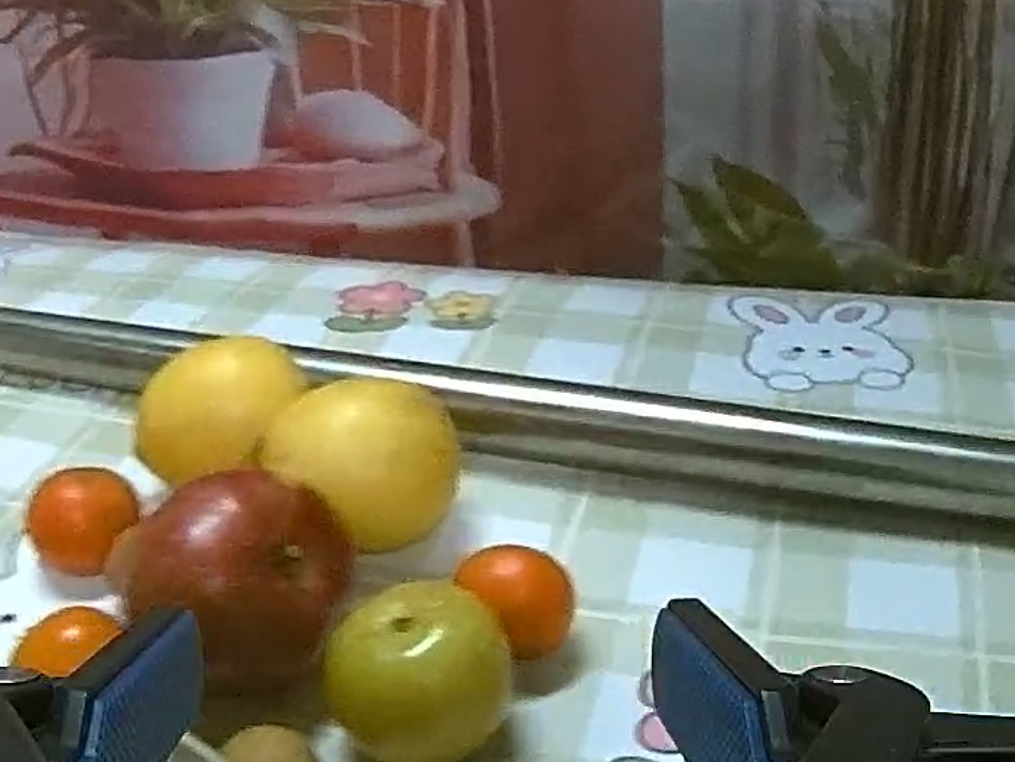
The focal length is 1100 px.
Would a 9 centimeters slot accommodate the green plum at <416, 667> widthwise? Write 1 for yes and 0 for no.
1

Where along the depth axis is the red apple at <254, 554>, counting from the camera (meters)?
Relative to the camera, the red apple at <254, 554> sits at a depth of 0.278 meters.

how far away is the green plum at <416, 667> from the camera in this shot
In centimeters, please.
The green plum at <416, 667> has a depth from the camera of 25.4 centimeters.

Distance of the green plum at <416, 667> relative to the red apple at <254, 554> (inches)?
Measured point to point, the red apple at <254, 554> and the green plum at <416, 667> are 2.1 inches apart.

